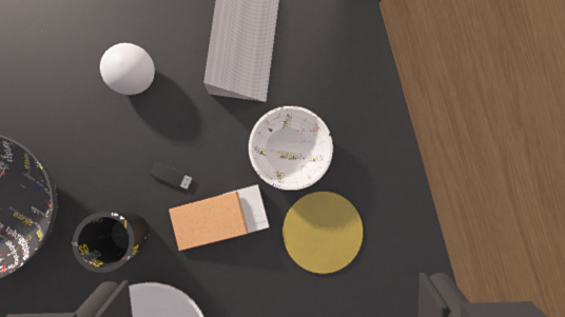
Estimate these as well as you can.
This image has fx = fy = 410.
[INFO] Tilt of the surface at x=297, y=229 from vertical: 90 deg
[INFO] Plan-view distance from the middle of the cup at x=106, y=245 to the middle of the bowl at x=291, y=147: 20.8 cm
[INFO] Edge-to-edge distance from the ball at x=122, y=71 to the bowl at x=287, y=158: 12.8 cm
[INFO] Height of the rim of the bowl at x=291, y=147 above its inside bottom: 3.4 cm
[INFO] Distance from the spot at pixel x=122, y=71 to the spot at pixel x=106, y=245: 19.0 cm
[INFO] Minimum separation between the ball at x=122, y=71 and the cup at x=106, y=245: 13.0 cm
